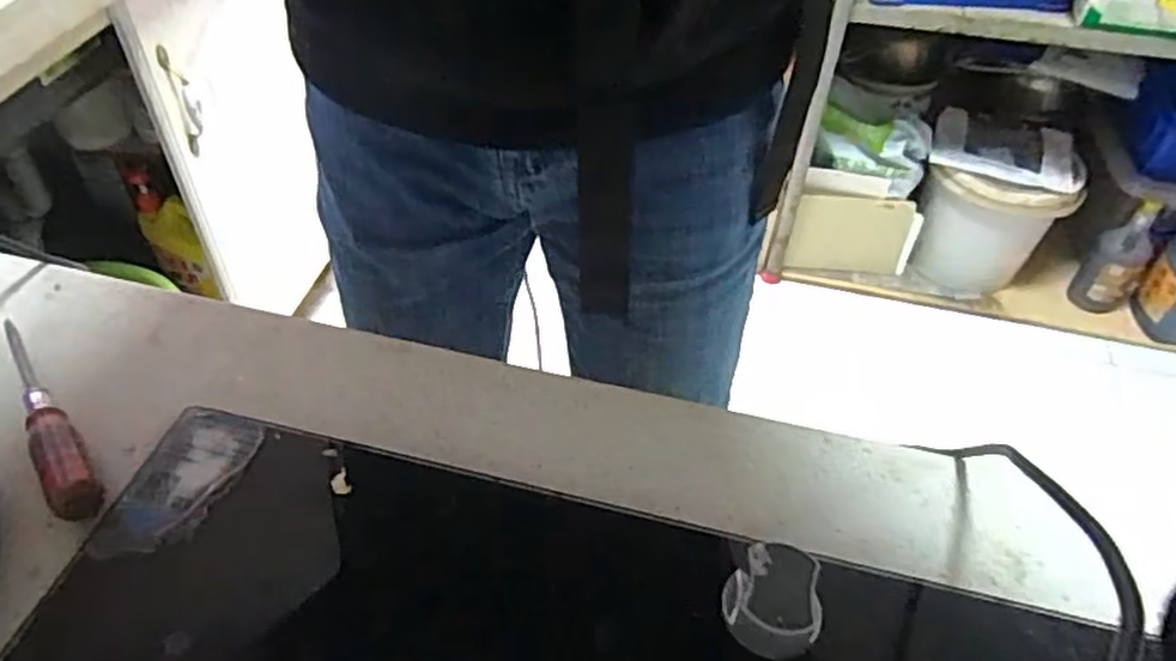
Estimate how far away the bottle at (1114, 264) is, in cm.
148.2
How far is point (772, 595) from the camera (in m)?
0.294
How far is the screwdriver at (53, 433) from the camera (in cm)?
38.5
